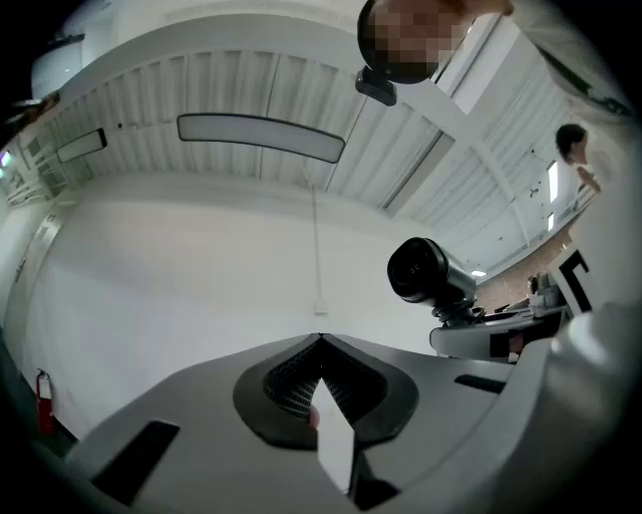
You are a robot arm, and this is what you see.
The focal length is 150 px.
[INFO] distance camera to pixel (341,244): 1.24m
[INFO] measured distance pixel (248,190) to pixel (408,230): 1.82m
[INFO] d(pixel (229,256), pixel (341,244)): 0.84m
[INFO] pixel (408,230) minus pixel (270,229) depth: 0.59m
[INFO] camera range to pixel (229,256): 0.89m
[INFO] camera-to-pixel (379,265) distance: 1.25m
